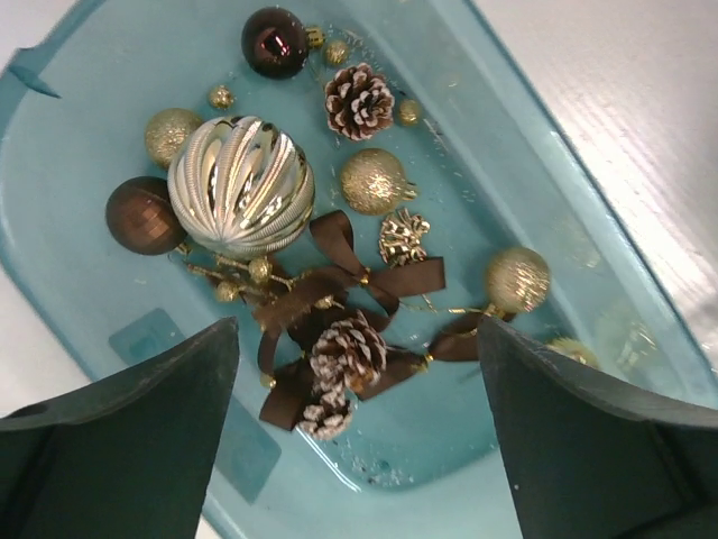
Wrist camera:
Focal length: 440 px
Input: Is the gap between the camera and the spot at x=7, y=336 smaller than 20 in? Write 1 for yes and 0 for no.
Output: 1
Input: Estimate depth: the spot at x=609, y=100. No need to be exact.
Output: Depth: 10 in.
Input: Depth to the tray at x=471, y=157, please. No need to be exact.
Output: That's 10 in.
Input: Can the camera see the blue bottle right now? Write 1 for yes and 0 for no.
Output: 0
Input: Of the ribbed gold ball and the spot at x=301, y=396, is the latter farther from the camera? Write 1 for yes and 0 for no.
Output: 1
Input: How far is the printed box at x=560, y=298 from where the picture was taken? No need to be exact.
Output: I don't see any printed box in this image.
